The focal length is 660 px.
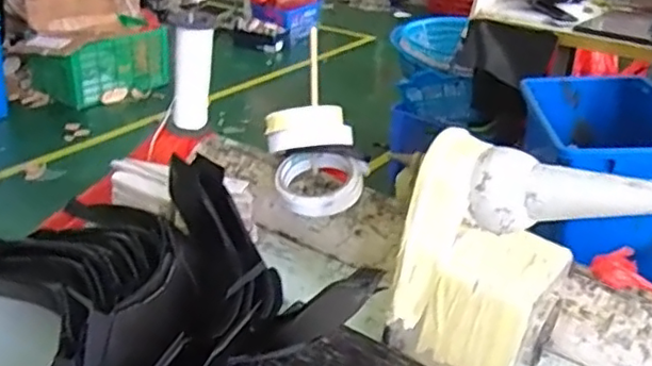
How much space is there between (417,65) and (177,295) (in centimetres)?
200.6

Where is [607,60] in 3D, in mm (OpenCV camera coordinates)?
(980, -428, 2303)

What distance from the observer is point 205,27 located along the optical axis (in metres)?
0.782

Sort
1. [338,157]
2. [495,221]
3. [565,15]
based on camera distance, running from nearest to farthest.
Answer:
[495,221], [338,157], [565,15]

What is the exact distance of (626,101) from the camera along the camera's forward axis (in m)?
1.419

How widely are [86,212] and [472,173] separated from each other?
38.3cm

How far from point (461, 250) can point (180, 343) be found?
240 millimetres

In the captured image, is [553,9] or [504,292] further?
[553,9]

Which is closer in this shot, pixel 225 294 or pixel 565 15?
pixel 225 294

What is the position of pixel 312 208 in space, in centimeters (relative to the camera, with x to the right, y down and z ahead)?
(-1.4, 2.6, 69.2)

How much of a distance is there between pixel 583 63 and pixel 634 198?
1978mm

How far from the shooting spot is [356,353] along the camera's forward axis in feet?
1.918

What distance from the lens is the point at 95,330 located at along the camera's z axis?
0.470 meters

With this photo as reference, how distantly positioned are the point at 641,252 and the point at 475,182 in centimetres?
77.8

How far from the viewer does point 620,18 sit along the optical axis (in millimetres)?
2132

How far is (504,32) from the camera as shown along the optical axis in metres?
1.934

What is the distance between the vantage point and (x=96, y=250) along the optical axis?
58.4 centimetres

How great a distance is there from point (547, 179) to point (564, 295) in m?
0.159

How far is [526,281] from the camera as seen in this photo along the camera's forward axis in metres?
0.534

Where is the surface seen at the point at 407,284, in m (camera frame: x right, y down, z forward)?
(0.070, 0.088, 0.569)

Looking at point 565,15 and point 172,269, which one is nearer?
point 172,269

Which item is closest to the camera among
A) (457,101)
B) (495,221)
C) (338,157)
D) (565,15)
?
(495,221)

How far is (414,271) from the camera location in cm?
56.1
